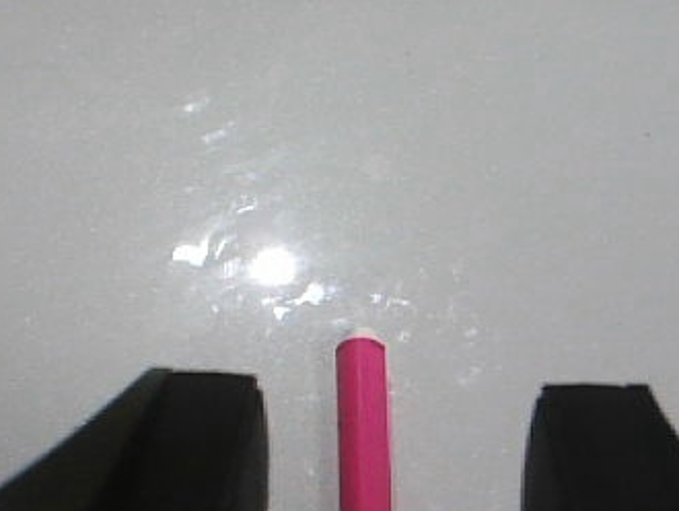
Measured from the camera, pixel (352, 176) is 365mm away.
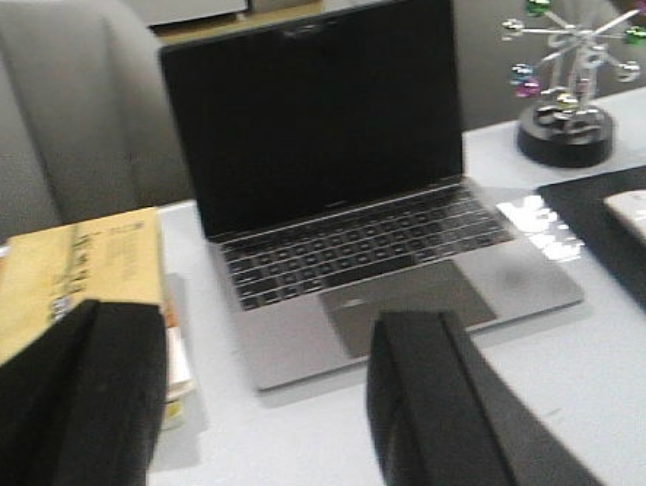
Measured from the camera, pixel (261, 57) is 662mm away.
